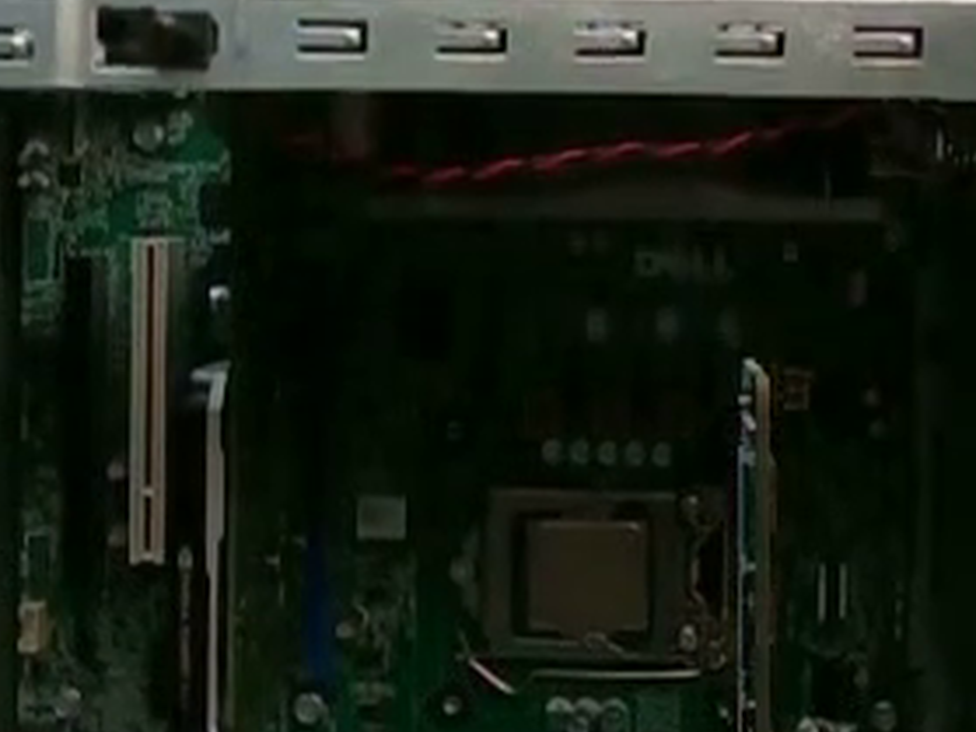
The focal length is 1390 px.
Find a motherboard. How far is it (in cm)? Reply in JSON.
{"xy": [411, 513], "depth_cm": 37.6}
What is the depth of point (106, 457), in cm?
37.0
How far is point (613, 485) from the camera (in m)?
0.374
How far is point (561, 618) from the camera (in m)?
0.372
